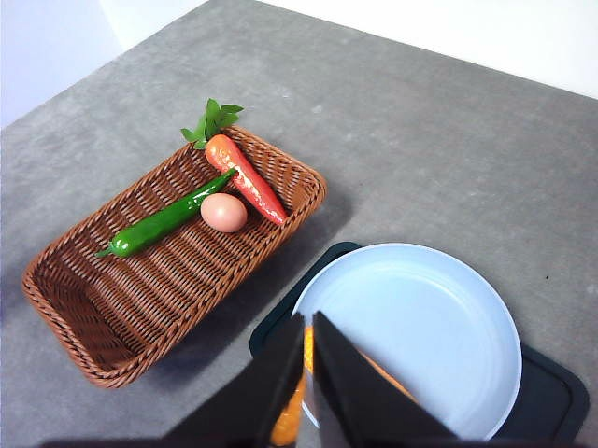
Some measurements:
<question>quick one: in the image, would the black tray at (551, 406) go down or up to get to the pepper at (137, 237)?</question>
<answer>up</answer>
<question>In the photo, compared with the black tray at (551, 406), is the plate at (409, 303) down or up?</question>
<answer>up</answer>
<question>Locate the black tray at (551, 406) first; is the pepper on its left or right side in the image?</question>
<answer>left</answer>
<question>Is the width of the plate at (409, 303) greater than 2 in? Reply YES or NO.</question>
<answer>YES</answer>
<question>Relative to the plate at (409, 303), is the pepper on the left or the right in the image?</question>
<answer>left</answer>
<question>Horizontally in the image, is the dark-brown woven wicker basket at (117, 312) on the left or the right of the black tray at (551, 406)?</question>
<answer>left</answer>
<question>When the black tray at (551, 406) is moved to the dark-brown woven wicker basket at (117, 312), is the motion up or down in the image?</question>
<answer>up</answer>
